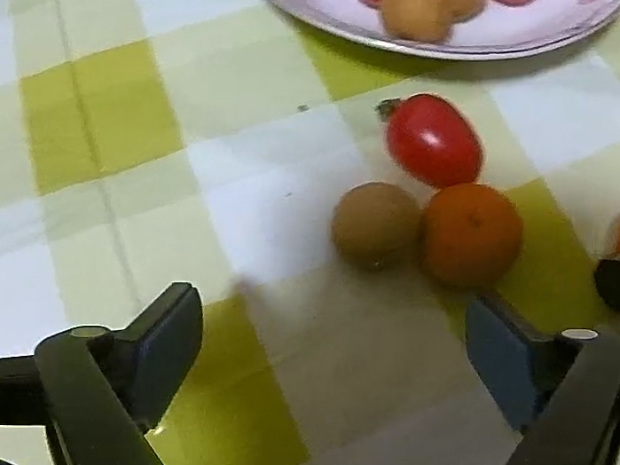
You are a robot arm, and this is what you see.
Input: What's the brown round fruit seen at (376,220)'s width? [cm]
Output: About 2.7 centimeters.
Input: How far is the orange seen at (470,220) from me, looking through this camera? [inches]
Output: About 7.6 inches.
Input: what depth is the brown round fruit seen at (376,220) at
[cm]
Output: About 19.5 centimeters.
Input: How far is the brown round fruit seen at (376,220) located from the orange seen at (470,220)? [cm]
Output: About 2.8 centimeters.
